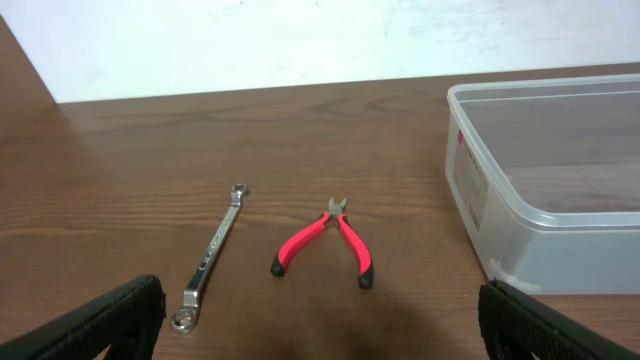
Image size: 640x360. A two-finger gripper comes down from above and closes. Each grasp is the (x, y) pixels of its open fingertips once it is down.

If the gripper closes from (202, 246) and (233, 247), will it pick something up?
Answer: Yes

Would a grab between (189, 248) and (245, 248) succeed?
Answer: Yes

